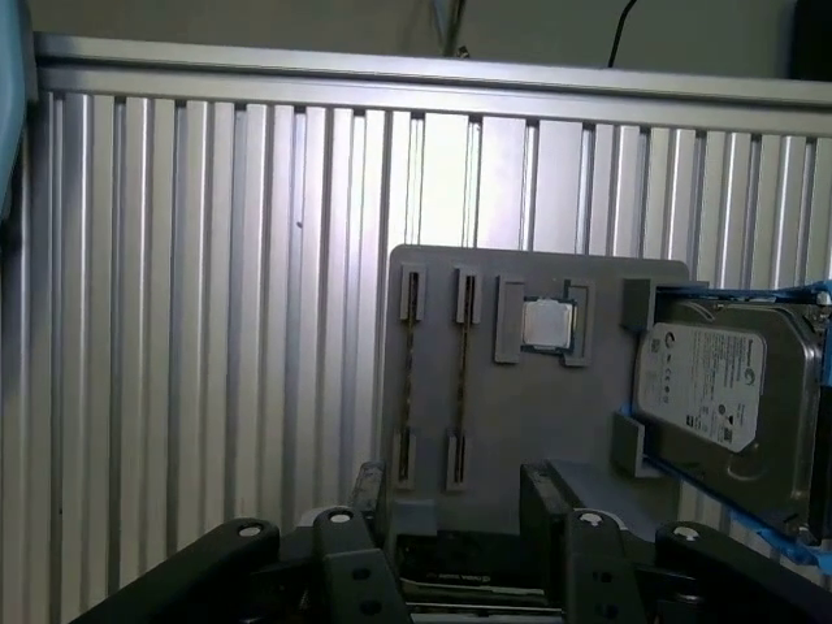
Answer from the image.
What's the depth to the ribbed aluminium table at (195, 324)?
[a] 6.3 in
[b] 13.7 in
b
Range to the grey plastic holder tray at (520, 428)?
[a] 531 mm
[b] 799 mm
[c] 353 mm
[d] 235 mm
c
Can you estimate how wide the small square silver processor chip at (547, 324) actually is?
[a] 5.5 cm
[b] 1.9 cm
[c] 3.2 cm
c
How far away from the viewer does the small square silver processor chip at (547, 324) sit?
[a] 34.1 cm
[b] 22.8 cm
a
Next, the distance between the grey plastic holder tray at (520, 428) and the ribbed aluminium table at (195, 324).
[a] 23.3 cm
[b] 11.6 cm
a
